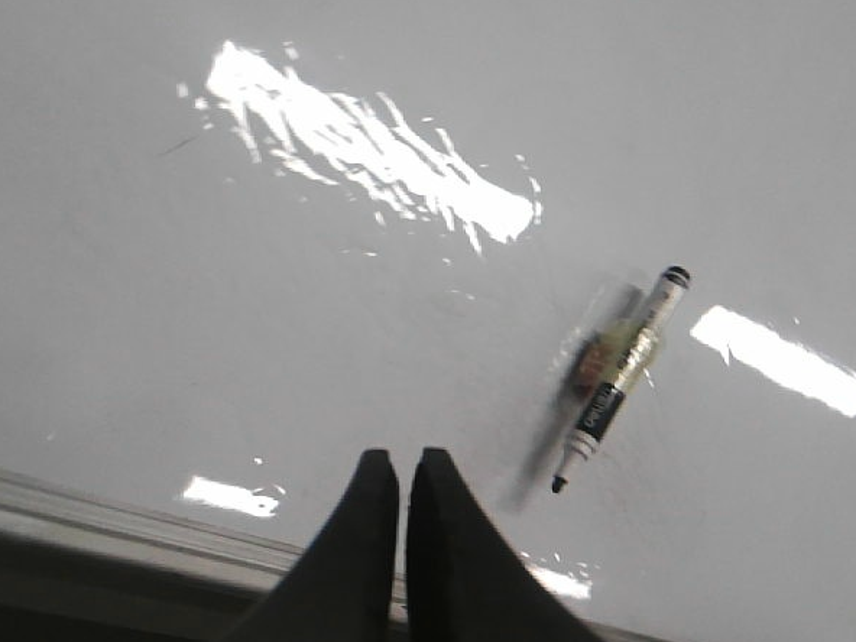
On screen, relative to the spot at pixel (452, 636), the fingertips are higher.
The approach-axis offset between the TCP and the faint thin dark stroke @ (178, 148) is 17.0cm.
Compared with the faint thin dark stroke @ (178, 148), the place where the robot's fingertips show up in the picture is lower.
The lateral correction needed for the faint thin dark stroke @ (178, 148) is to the left.
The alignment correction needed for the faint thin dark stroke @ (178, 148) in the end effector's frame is 8.2cm to the left and 3.1cm up.
